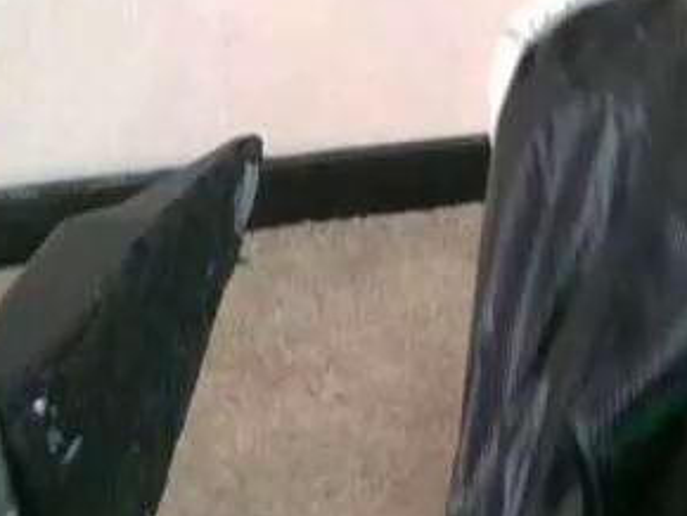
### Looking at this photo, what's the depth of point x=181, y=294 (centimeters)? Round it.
The camera is 11 centimeters from point x=181, y=294.

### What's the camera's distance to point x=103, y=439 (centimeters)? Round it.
Close to 9 centimeters.

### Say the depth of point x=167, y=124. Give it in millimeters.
629 millimeters from the camera.

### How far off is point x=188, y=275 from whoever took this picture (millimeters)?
Approximately 109 millimeters.

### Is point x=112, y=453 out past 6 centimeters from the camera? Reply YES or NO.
YES

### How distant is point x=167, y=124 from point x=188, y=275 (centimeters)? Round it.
roughly 54 centimeters

